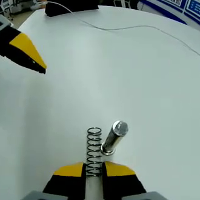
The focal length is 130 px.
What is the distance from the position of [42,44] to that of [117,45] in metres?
0.169

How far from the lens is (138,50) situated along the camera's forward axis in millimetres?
262

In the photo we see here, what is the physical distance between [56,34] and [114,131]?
292 mm

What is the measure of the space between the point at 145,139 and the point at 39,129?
0.127 metres

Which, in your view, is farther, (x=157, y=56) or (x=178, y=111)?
(x=157, y=56)

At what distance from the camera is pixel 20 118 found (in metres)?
0.140

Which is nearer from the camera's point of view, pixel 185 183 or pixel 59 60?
pixel 185 183

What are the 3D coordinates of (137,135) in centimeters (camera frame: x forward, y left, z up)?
(14.5, -4.6, -4.3)

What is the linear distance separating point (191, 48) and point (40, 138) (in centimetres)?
51.0

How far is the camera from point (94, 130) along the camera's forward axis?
145 millimetres

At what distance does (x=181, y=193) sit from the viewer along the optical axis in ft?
0.332

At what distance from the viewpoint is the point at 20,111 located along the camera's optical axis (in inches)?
5.79

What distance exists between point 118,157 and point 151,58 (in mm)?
215

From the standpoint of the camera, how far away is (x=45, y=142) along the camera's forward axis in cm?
12.9

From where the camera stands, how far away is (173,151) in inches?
5.33

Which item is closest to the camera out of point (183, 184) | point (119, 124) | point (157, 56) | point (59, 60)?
point (119, 124)

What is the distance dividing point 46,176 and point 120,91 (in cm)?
14.7

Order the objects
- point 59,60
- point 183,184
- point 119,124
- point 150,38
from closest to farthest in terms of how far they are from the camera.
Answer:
1. point 119,124
2. point 183,184
3. point 59,60
4. point 150,38

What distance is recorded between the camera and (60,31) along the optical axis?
290 millimetres

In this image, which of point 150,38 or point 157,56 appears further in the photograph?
point 150,38

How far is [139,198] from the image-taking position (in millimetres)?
51

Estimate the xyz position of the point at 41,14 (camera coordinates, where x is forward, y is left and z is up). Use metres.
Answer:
(0.402, 0.238, 0.356)

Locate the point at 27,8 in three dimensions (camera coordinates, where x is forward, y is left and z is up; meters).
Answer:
(2.771, 2.265, 2.922)
